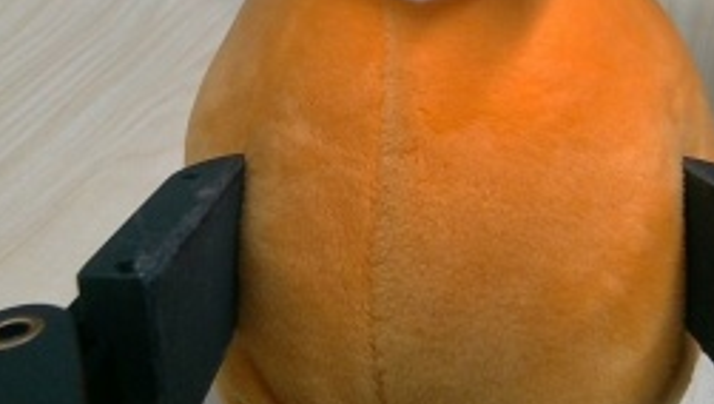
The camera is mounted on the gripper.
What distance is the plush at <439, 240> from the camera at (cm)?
Looks like 7.5 centimetres.
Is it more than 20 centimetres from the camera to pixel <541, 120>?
no
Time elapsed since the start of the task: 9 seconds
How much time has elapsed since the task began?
9 seconds
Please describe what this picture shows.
The picture shows a close view of a soft, orange plush object with a vertical seam, positioned between two dark gripper jaws above a pale surface with a wood-like grain.
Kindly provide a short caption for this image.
Orange plush between gripper jaws
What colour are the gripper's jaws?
The gripper's jaws are black.
